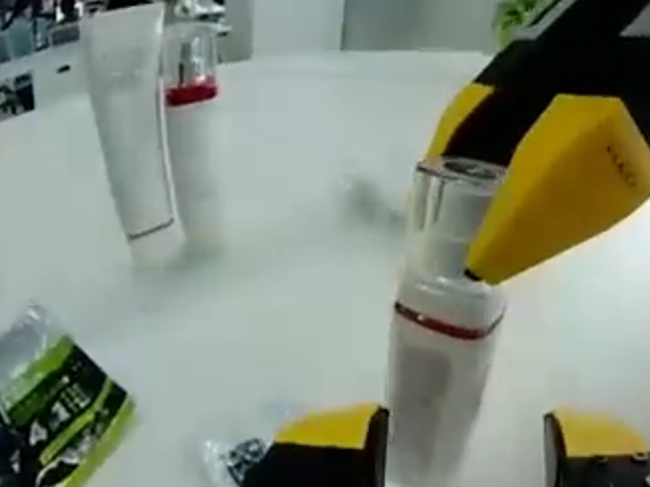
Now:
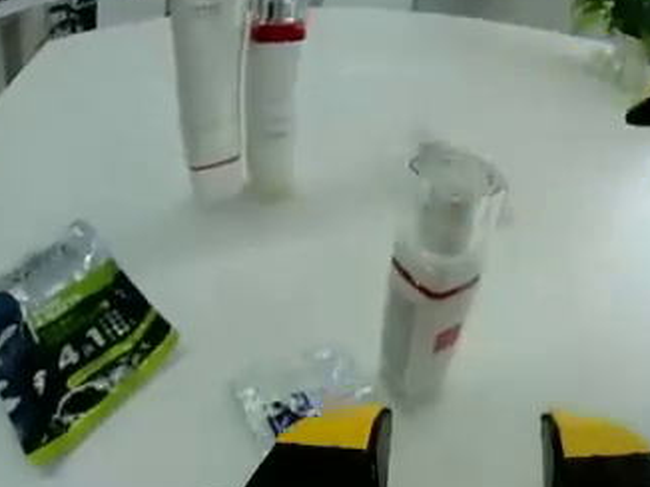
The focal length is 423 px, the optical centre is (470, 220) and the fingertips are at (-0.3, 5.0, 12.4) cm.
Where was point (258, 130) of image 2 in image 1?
[186, 193]
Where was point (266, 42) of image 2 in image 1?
[181, 105]
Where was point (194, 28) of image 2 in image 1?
[112, 101]
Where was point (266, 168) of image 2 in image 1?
[199, 228]
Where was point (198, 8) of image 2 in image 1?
[113, 81]
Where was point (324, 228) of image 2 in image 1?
[260, 278]
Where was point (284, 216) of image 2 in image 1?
[219, 272]
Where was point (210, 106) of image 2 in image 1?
[138, 175]
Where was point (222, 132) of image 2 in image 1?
[153, 199]
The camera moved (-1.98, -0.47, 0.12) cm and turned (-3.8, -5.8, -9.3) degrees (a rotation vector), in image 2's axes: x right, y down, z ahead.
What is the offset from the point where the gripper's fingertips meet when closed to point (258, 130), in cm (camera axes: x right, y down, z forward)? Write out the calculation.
In image 1: (186, 193)
Lens distortion: too large to triangulate
Depth ≈ 25.9 cm
Right of the camera ≈ -14.5 cm
Down from the camera ≈ -6.2 cm
From the fingertips = (right, down, depth) - fingertips = (-14.5, -6.2, 25.9) - (-0.3, 5.0, 12.4) = (-14.2, -11.2, 13.5) cm
Is that point where the fingertips would close? no
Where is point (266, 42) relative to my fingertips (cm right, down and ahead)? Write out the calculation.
In image 1: (181, 105)
Lens distortion: too large to triangulate
Depth ≈ 22.7 cm
Right of the camera ≈ -12.9 cm
Down from the camera ≈ -11.2 cm
From the fingertips = (right, down, depth) - fingertips = (-12.9, -11.2, 22.7) - (-0.3, 5.0, 12.4) = (-12.6, -16.2, 10.3) cm
Is that point where the fingertips would close? no
